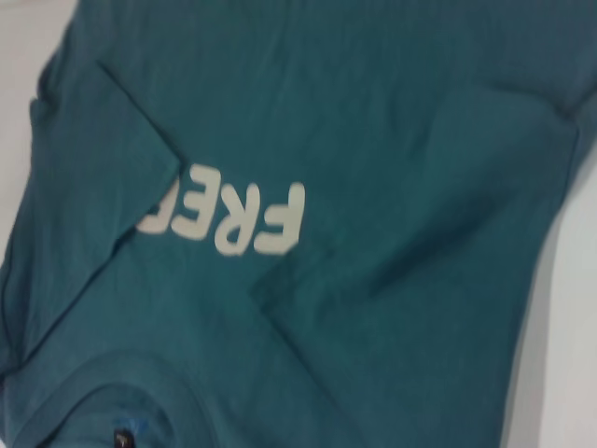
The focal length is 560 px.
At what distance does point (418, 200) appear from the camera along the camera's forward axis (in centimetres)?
33.1

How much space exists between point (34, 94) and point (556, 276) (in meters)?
0.532

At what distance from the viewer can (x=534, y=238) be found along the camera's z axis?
29.1cm

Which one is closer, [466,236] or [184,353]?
[466,236]

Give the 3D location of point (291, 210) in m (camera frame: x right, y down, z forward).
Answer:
(-0.008, -0.011, 0.375)

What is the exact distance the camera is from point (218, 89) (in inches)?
17.69

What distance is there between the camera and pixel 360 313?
0.328 metres

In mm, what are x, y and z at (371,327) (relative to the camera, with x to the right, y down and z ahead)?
(38, 57, 322)

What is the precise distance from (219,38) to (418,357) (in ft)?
1.016

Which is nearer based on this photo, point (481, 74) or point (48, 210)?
point (481, 74)

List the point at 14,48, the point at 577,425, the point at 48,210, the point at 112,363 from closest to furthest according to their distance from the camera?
1. the point at 577,425
2. the point at 112,363
3. the point at 48,210
4. the point at 14,48

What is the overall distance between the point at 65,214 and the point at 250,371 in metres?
0.248

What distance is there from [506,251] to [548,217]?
0.027 m

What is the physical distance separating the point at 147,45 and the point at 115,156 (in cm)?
10.8

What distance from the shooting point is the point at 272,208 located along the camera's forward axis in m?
0.384

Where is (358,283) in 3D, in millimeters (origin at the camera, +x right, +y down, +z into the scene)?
(32, 34, 334)

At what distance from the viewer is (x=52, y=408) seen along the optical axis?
0.428 meters

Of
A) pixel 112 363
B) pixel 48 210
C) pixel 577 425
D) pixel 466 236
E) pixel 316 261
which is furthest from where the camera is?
pixel 48 210

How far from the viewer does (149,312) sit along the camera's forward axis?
1.351 ft

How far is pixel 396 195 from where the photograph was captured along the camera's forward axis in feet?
1.111

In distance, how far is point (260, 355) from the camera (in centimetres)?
35.4

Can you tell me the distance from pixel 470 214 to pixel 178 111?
262mm

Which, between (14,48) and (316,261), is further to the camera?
(14,48)
